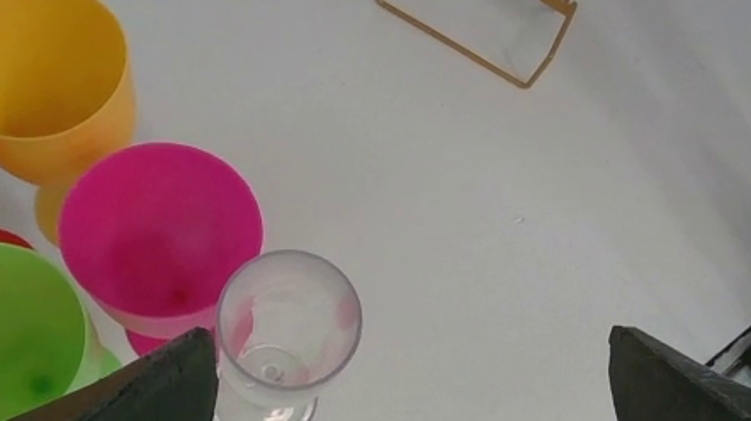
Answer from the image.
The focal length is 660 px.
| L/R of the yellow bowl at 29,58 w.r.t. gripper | left |
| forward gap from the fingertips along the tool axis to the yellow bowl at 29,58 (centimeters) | 21.6 |
